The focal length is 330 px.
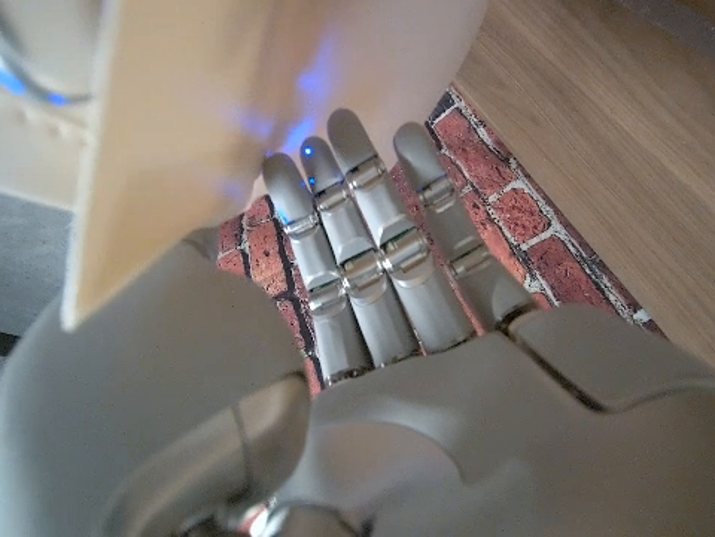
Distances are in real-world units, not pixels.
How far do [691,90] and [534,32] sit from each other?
192 millimetres

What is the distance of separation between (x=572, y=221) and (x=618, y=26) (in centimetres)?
23.6

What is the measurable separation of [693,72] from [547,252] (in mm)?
256

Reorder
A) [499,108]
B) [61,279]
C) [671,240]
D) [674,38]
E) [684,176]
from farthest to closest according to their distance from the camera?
[61,279] > [499,108] > [671,240] > [684,176] > [674,38]

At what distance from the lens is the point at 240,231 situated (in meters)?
0.675

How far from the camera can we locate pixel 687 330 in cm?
37.6

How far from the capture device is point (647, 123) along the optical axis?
32.0 centimetres

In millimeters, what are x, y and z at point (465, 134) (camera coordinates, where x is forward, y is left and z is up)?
(616, -199, 225)

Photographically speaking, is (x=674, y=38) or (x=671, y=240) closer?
(x=674, y=38)

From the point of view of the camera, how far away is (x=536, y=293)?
18.80 inches

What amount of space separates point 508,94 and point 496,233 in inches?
7.44

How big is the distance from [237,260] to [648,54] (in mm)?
600

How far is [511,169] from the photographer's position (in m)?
0.559

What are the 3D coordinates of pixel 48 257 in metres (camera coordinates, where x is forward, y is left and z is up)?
(1.014, 0.943, 0.030)

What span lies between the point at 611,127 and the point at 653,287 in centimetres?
18.3

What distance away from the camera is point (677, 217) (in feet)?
1.086

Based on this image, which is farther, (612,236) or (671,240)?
(612,236)

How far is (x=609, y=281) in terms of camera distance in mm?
453

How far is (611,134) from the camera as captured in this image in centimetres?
36.3

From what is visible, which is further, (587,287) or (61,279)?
(61,279)

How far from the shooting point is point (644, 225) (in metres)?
0.373

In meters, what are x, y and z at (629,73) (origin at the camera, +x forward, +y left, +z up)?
(0.316, -0.256, 0.168)

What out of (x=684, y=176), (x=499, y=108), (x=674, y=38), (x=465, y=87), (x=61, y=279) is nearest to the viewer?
(x=674, y=38)
